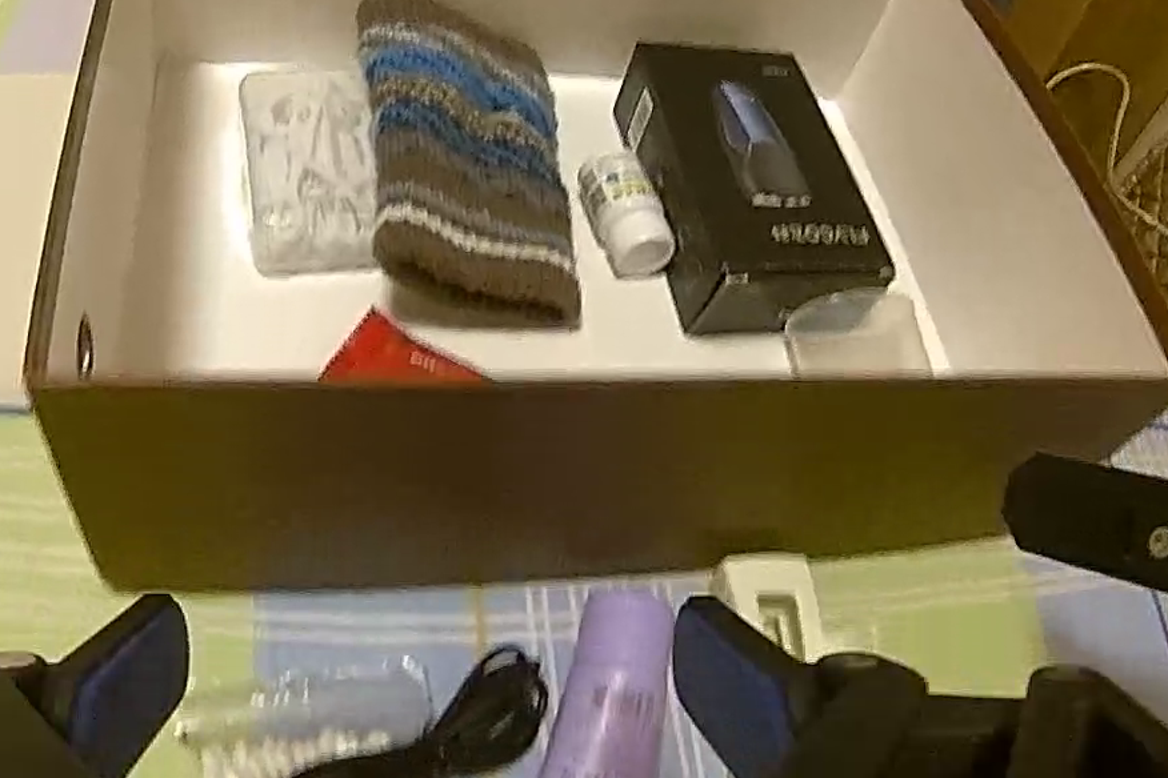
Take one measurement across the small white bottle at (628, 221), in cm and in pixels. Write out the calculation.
Real span ≈ 5.1 cm
Endpoints: (601, 156), (651, 275)
Span in the image = √((651 - 601)² + (275 - 156)²) = 129 px
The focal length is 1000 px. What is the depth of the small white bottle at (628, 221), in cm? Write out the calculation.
Depth = focal length × real span / span in the image = 1000 × 5.1 / 129 = 39.5 cm
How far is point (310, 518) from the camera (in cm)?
25.3
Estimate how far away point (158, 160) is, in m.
0.38
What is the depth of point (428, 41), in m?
0.37
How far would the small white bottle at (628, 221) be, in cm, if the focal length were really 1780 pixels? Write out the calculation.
Depth = focal length × real span / span in the image = 1780 × 5.1 / 129 = 70.4 cm
